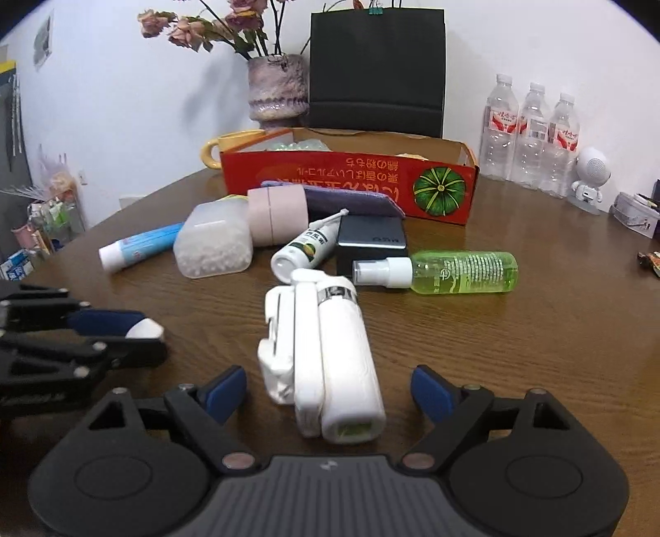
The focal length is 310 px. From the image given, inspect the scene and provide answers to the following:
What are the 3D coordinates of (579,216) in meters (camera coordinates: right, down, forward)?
(0.447, -0.147, 0.401)

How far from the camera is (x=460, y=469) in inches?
1.97

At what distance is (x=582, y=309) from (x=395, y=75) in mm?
458

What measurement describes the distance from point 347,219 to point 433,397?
0.598 ft

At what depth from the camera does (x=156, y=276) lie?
0.250 meters

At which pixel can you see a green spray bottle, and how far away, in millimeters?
[446, 271], 204 millimeters

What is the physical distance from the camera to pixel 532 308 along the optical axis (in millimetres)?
207

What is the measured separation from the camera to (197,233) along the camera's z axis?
0.228 metres

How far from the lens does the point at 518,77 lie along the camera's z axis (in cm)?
40.2

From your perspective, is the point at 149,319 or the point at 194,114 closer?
the point at 149,319

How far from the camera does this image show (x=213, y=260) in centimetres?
23.7

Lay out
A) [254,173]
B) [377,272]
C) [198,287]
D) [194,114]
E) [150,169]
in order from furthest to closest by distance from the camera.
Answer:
[150,169]
[194,114]
[254,173]
[198,287]
[377,272]

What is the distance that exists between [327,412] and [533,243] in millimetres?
320

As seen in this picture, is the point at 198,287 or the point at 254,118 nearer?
the point at 198,287

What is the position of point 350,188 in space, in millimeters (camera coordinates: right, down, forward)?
(24, -126, 341)

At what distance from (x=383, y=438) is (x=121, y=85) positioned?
1297 millimetres

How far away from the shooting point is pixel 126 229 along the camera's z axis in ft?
1.156

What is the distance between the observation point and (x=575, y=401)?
13.6 centimetres
